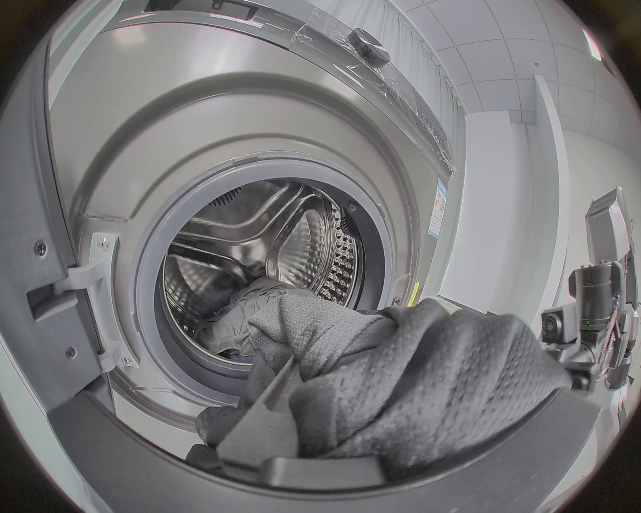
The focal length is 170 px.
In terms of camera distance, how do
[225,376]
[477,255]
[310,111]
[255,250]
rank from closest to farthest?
[310,111] → [225,376] → [255,250] → [477,255]

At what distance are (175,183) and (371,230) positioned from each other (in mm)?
214

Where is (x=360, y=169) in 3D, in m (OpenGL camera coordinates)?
(0.046, 0.099, -0.182)

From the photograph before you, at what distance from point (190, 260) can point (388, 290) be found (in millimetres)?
416

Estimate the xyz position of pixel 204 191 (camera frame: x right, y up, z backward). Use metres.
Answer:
(-0.083, 0.047, -0.106)

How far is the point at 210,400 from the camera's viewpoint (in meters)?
0.147

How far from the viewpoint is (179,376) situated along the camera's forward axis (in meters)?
0.125

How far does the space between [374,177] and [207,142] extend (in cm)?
17.8

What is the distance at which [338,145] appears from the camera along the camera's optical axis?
0.159 metres

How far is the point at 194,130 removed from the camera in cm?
9.2

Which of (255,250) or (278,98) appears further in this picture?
(255,250)

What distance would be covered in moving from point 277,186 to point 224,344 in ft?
1.219

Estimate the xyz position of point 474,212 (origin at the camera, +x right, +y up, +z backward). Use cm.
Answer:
(210.2, 59.6, -182.8)

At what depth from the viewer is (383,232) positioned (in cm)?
21.8

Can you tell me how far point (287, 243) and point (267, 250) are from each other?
0.063 meters

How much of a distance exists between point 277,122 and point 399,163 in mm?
164

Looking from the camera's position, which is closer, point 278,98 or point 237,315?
point 278,98

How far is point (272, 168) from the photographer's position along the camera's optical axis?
127 millimetres

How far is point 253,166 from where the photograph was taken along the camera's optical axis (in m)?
0.119

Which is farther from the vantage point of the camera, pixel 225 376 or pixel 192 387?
pixel 225 376

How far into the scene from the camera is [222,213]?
359mm

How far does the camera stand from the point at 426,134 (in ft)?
0.691

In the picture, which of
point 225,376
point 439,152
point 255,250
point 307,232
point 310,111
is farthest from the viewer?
point 307,232
